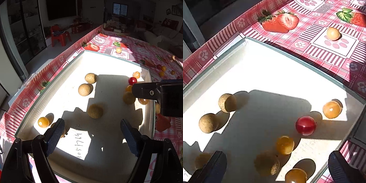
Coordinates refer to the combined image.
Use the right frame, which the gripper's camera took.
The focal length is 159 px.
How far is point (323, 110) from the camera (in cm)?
18.5
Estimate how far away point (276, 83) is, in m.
0.219
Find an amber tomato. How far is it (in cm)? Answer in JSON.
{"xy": [295, 178], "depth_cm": 13.8}
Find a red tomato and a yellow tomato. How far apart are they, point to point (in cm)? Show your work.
Red tomato: at (305, 126), depth ≈ 16.7 cm
Yellow tomato: at (285, 145), depth ≈ 16.2 cm
Gap across the image ≈ 3.0 cm
Depth gap = 16.7 - 16.2 = 0.5 cm
Straight-line distance = √(gap across the image² + depth gap²) = √(3.0² + 0.5²) = 3.0 cm
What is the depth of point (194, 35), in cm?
109.4
